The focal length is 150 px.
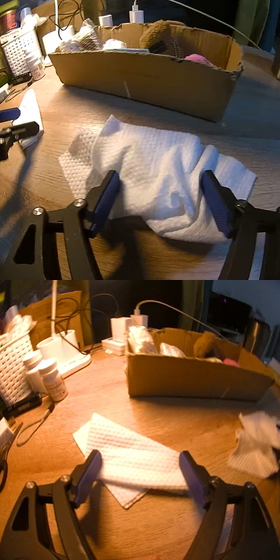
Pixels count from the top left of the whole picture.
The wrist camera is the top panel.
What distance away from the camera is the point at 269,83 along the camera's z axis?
0.19 metres

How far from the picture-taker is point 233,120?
0.15 m

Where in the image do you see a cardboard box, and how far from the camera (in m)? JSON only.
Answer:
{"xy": [152, 84], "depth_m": 0.148}

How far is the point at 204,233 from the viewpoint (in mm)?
88

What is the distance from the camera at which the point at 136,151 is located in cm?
13.0

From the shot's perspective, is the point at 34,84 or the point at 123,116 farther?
the point at 34,84

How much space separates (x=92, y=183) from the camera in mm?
126

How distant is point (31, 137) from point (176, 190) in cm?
17.8

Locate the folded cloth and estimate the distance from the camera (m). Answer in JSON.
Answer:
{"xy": [30, 111], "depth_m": 0.186}

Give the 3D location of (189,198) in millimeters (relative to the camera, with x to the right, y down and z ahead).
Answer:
(35, 43, 102)

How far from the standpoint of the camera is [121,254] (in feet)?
0.30

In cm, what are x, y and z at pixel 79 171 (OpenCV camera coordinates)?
(-5.7, 3.0, 13.6)

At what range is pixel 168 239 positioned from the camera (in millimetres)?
96

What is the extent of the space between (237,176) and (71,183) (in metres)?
0.15

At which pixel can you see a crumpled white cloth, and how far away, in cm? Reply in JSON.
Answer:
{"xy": [162, 176], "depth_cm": 11.3}

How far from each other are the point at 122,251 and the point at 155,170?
2.76 inches

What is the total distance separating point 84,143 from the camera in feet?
0.47

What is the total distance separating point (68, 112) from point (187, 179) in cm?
17.0

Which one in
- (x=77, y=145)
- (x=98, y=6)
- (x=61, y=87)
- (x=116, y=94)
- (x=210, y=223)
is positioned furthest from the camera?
(x=98, y=6)

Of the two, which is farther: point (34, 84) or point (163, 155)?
point (34, 84)
